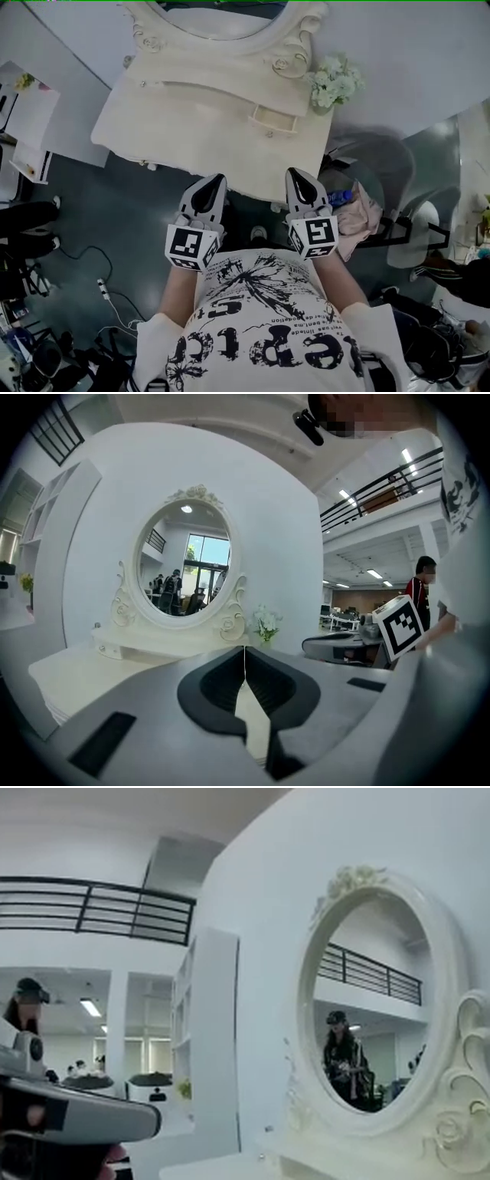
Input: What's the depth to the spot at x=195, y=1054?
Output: 4.4 ft
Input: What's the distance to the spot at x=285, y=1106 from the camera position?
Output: 2.4 ft
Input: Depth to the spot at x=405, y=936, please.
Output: 1.6 ft
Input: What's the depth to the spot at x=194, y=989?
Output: 4.8 ft
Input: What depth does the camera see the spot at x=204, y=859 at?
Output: 16.2 ft
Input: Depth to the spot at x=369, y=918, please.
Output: 2.0 ft
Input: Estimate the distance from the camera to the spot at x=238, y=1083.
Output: 4.2 ft
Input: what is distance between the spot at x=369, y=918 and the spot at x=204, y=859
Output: 16.3 ft
